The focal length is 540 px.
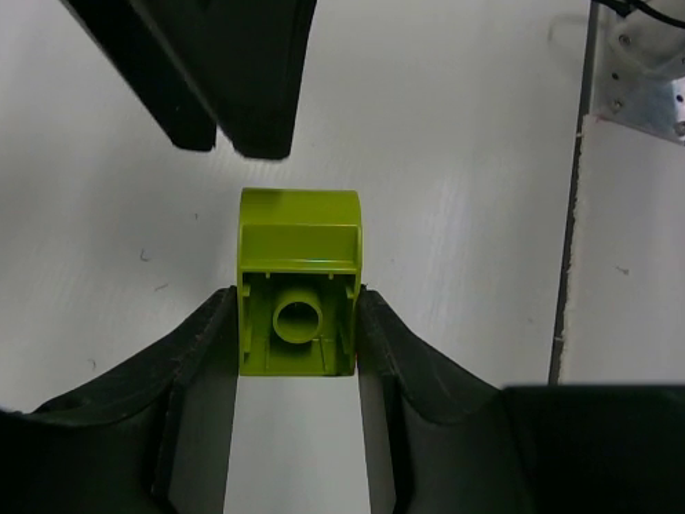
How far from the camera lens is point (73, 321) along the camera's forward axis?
0.319 metres

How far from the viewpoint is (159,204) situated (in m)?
0.347

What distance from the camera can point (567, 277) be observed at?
0.400 m

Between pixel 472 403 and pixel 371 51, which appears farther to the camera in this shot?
pixel 371 51

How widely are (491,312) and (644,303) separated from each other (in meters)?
0.121

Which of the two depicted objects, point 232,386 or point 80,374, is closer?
point 232,386

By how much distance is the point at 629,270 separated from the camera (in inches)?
16.09

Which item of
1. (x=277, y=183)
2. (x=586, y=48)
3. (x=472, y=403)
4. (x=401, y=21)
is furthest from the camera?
(x=586, y=48)

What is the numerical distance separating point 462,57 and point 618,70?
0.137 m

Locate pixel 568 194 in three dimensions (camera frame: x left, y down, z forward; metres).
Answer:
(-0.173, -0.048, 0.418)

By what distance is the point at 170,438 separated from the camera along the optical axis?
79 millimetres

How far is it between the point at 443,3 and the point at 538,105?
11.4 cm

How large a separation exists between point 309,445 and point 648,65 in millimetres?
408

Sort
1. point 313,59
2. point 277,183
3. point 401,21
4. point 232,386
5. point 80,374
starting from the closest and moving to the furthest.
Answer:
point 232,386
point 80,374
point 277,183
point 313,59
point 401,21

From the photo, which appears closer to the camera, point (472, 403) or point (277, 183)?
point (472, 403)

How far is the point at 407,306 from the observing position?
1.209ft

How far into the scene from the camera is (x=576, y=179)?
1.393 ft

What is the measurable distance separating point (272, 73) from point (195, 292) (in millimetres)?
247

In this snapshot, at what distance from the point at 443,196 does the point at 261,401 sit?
7.52 inches

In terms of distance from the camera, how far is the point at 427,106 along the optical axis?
409mm

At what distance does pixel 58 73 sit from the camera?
35.2 centimetres

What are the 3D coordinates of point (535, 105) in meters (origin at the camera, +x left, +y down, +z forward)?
(-0.154, -0.122, 0.432)

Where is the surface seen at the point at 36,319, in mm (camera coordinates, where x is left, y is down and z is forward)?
(183, 37, 315)
